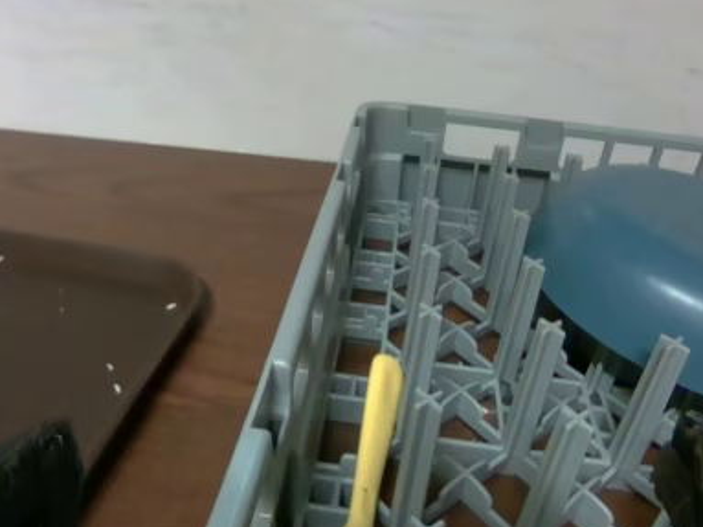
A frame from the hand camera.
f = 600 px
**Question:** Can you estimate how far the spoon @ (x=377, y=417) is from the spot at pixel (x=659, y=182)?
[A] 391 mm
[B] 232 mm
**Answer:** B

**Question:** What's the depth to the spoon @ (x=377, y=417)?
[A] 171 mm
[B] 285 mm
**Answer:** B

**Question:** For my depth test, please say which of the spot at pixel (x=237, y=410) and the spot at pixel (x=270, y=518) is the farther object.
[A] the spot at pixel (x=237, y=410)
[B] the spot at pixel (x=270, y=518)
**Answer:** A

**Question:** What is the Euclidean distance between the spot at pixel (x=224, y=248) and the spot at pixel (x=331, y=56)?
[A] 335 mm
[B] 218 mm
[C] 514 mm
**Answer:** B

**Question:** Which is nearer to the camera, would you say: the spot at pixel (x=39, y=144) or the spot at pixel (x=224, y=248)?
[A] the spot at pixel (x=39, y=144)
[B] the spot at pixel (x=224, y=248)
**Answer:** B

